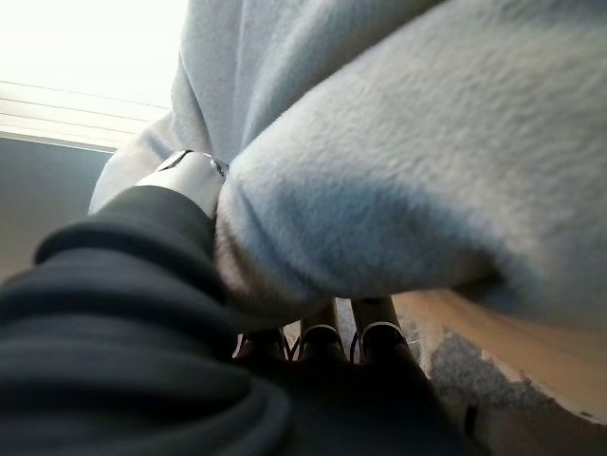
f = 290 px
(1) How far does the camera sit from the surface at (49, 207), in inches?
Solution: 31 in.
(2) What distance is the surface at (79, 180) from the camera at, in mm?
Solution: 807 mm.
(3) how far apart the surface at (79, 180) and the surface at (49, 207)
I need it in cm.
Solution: 10 cm.
